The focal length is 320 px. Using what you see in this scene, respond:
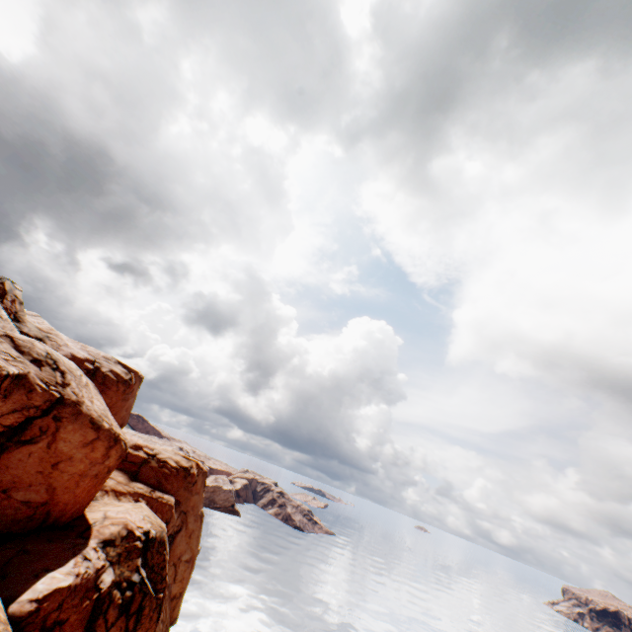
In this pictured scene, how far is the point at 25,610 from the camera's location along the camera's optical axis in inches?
700

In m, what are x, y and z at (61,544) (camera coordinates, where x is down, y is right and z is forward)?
(16.91, -18.81, 23.38)

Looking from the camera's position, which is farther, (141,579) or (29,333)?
(29,333)

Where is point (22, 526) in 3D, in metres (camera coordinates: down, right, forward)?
(15.72, -21.91, 23.56)

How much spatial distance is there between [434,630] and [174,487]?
75.9m

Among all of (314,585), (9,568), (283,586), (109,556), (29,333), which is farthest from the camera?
(314,585)

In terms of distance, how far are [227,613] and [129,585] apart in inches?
1508

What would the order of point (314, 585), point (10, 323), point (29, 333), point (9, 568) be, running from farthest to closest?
point (314, 585) > point (29, 333) > point (10, 323) > point (9, 568)

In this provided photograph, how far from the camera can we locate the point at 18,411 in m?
22.9

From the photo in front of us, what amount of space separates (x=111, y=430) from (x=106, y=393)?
712 cm

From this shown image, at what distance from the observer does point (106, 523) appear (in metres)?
26.6

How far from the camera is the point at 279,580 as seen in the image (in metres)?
70.9

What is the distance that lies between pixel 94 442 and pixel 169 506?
18.9 meters

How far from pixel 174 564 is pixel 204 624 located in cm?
1239

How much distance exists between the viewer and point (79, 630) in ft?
66.5

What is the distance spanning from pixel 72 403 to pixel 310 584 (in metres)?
76.8

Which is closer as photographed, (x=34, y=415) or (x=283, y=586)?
(x=34, y=415)

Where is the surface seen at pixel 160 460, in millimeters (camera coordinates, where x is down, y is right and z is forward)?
(20673, -22225, 45156)

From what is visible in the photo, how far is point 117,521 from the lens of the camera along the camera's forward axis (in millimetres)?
27062

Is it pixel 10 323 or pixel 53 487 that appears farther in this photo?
pixel 10 323

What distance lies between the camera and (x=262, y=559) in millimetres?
79312

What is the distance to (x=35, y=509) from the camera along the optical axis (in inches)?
944

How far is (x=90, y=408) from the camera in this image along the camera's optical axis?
1102 inches
